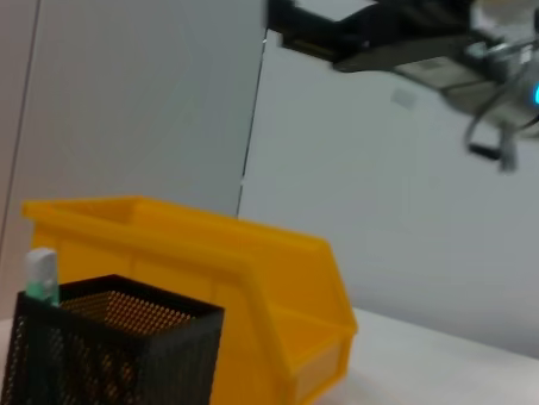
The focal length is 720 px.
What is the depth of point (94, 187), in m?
0.713
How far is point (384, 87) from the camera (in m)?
0.915
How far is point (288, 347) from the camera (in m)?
0.556
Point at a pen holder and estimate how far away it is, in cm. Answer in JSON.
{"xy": [108, 346], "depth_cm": 30.8}
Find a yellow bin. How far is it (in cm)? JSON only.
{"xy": [251, 286], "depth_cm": 44.2}
